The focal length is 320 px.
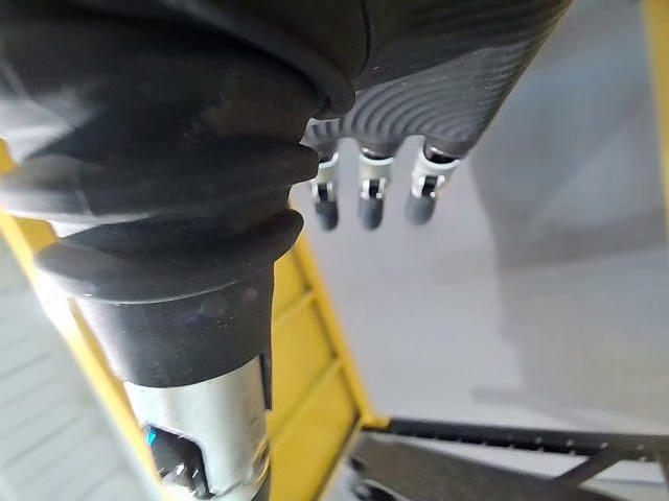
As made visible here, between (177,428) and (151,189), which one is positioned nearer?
(151,189)

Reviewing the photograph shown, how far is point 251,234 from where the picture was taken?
63 millimetres

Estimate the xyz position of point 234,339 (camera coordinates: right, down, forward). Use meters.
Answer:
(-0.021, 0.018, 0.073)

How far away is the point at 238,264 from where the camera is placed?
0.061 meters

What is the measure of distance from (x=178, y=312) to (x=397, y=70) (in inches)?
2.70

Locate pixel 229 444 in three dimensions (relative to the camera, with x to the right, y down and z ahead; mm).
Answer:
(-25, 47, 82)

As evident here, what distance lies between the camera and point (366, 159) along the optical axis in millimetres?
144

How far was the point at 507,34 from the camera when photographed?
0.061 m

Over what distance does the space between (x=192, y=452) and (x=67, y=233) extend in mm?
60

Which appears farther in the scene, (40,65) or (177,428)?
(177,428)

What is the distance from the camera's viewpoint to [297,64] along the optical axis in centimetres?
4.9

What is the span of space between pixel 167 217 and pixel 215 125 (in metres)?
0.017

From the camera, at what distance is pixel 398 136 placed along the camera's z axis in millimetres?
99

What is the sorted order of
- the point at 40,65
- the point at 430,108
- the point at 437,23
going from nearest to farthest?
the point at 40,65, the point at 437,23, the point at 430,108

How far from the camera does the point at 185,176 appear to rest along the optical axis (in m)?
0.048

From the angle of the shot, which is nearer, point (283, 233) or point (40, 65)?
point (40, 65)

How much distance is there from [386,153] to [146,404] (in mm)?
123

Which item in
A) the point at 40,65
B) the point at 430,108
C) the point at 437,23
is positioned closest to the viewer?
the point at 40,65

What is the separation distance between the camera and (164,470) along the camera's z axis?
7.8 centimetres

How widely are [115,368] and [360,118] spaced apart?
0.089m

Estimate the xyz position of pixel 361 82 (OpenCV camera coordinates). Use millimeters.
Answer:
(8, -39, 68)

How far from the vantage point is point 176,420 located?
0.076 metres
